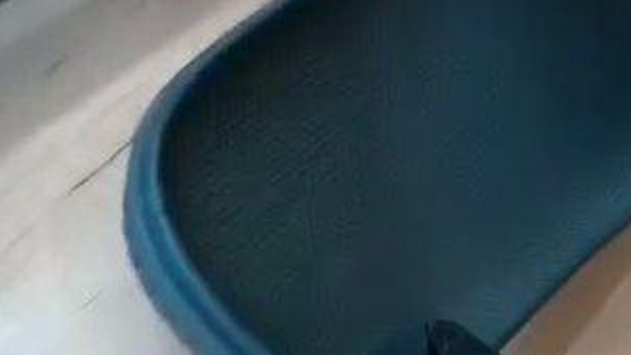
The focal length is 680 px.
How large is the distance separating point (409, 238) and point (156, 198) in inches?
2.15

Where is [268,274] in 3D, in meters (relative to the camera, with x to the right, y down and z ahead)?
(-0.009, 0.020, 0.139)

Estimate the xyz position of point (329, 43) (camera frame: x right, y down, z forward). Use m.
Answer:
(0.003, -0.030, 0.157)

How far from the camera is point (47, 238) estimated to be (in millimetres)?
133

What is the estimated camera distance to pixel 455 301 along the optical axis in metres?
0.15

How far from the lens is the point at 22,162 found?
0.14 meters

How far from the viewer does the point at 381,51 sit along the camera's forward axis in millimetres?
161

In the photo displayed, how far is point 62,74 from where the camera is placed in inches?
5.58

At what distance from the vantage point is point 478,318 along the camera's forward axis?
14.9 centimetres

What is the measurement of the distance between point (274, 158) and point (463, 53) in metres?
0.06

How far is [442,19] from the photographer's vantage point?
168 mm

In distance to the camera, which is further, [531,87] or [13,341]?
[531,87]

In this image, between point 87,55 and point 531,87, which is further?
point 531,87

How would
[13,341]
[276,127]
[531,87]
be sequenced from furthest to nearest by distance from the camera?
[531,87], [276,127], [13,341]

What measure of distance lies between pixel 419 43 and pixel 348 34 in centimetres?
1.8

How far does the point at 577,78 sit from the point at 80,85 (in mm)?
119

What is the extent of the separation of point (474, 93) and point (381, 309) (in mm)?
58

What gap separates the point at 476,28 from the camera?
170 mm

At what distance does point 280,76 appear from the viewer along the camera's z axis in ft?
0.50

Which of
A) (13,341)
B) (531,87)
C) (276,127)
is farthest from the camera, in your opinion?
(531,87)

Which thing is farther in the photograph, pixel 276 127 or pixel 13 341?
pixel 276 127

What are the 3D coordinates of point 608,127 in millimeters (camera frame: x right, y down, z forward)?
(76, -13, 172)
